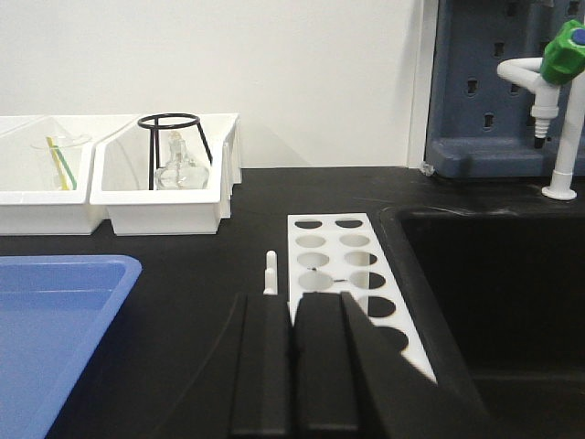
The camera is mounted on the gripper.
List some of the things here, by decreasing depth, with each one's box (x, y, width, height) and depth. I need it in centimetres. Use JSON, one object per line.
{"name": "blue pegboard", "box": [425, 0, 160, 178], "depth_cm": 74.2}
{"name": "black sink", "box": [381, 208, 204, 230], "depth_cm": 63.9}
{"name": "white plastic bin", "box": [90, 113, 151, 122], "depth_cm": 59.7}
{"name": "white plastic bin", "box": [0, 115, 135, 120], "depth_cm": 54.2}
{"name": "white faucet", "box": [497, 29, 88, 171], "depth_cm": 50.3}
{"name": "blue plastic tray", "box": [0, 255, 142, 184], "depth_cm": 42.4}
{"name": "white tube rack", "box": [288, 213, 148, 168], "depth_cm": 32.3}

